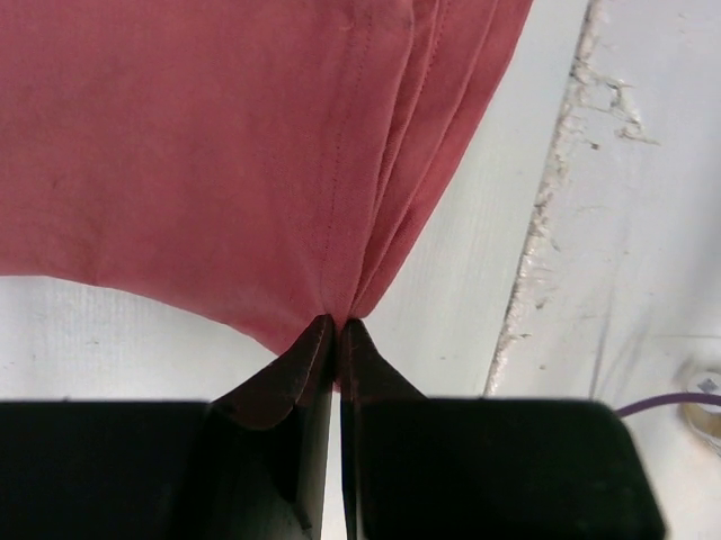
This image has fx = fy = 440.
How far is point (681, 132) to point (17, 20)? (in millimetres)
Somewhere around 377 mm.
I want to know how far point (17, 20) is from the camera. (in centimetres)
Roughly 16 cm from the viewpoint.
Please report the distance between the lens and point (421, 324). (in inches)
11 in, roughly.
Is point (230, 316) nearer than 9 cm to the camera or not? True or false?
false
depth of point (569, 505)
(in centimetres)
The camera is 3 cm from point (569, 505).
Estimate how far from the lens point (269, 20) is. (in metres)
I'd say 0.17 m.
